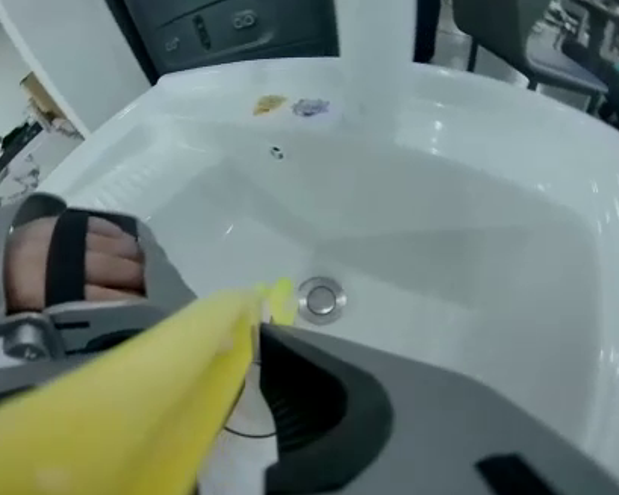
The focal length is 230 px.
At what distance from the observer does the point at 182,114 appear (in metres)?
0.266

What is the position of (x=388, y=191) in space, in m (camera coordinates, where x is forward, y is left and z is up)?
(0.206, -0.073, 0.049)

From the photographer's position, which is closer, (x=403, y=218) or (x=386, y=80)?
(x=386, y=80)

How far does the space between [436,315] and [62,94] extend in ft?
2.786

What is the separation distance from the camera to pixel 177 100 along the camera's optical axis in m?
0.288

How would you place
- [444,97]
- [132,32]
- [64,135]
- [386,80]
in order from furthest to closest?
1. [64,135]
2. [132,32]
3. [444,97]
4. [386,80]

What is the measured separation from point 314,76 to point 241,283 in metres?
0.278

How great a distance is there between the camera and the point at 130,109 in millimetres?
293

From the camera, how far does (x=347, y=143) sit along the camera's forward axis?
0.626 feet

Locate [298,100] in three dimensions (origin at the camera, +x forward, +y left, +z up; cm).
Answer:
(22.1, 0.6, 16.0)

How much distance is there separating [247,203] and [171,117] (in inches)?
7.34

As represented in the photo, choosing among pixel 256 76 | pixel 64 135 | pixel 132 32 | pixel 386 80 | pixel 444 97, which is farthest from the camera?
pixel 64 135

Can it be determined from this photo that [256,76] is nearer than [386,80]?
No

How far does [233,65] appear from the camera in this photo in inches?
10.31

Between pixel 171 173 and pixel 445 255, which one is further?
pixel 171 173

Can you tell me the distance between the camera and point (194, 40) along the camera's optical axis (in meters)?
0.372

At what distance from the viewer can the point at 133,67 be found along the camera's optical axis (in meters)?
0.396

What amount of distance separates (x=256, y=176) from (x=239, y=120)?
0.075m

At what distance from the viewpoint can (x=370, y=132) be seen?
0.587 ft

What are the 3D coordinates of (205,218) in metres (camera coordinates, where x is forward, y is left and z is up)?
(0.293, 0.144, 0.038)

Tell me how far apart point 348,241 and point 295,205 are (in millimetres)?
79

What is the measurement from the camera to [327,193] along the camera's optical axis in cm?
24.5

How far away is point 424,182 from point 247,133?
190 millimetres
